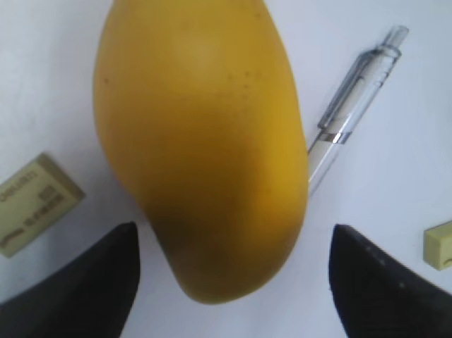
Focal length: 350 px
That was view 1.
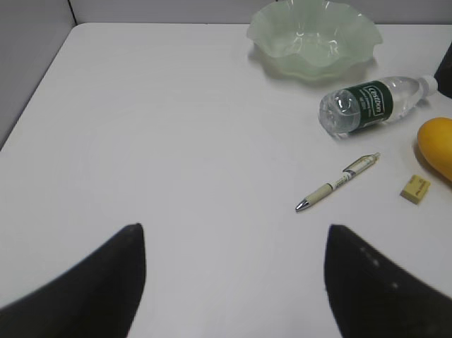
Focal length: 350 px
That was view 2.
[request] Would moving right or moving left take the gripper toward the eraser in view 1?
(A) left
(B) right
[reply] A
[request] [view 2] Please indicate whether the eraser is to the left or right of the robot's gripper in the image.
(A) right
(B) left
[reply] A
